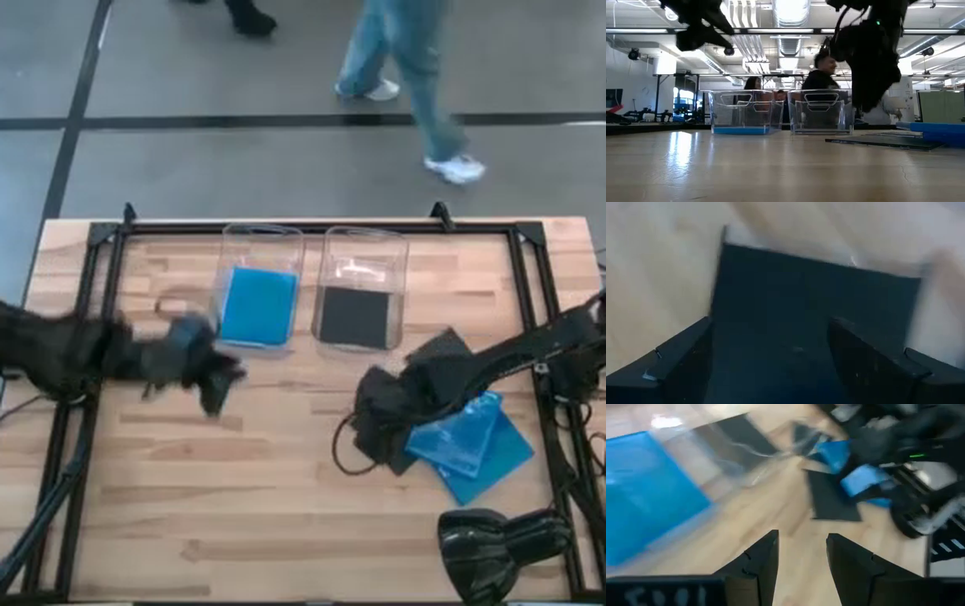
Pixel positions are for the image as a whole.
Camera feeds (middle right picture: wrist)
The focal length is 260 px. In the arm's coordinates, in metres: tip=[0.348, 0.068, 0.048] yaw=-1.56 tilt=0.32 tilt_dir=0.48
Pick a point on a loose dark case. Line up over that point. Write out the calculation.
Loose dark case: at (810, 303)
Where the gripper would land: (782, 312)
Offset right in the picture ≈ 0.017 m
Offset up in the picture ≈ 0.006 m
Picture right, in the arm's axes = (cos(yaw), sin(yaw)) = (cos(-1.56), sin(-1.56)) = (0.011, -1.000)
Picture up, in the arm's axes = (-sin(yaw), cos(yaw)) = (1.000, 0.011)
Move = offset right × picture right + offset up × picture up = 0.017 × (0.011, -1.000) + 0.006 × (1.000, 0.011) = (0.006, -0.017) m
New position = tip + move = (0.348, 0.068) + (0.006, -0.017) = (0.354, 0.051) m
Length of the move = √(0.006² + (-0.017)²) = 0.018 m
Lined up before moving (within 0.02 m)? 0.018 < 0.02, so yes
